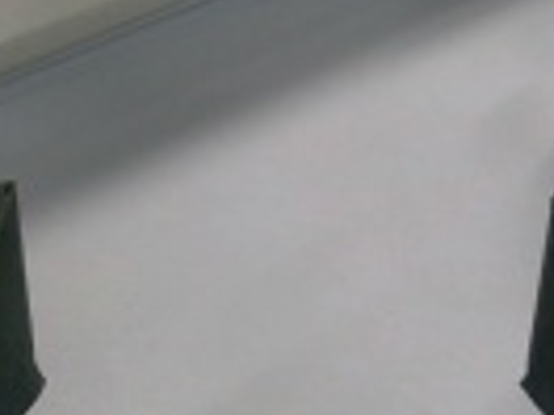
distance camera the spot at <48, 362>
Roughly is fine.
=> About 185 mm.
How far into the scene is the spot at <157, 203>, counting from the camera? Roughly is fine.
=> About 217 mm.
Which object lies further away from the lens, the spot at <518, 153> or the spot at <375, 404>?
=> The spot at <518, 153>.
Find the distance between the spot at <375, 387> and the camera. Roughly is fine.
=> About 192 mm.
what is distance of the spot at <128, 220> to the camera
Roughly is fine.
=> About 212 mm.
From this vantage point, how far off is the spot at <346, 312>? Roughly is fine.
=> About 204 mm.
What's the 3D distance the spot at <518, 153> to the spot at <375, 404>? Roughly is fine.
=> About 88 mm.
